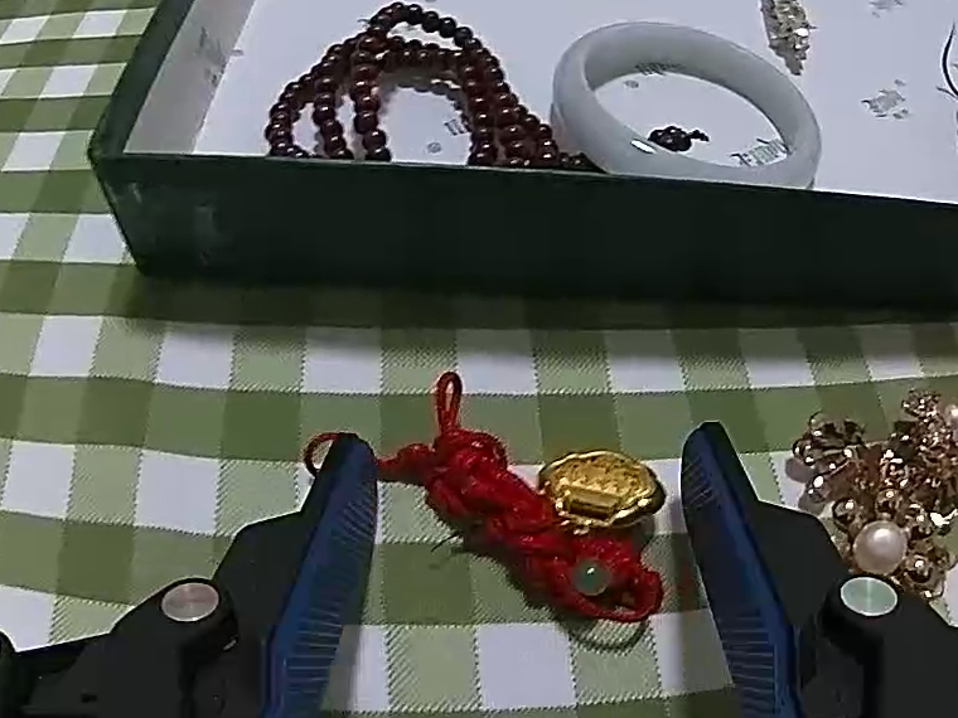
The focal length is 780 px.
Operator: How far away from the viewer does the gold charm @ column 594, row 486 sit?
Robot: It's 12.4 centimeters away.
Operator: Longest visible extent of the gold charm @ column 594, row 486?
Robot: 2.0 centimeters or so.
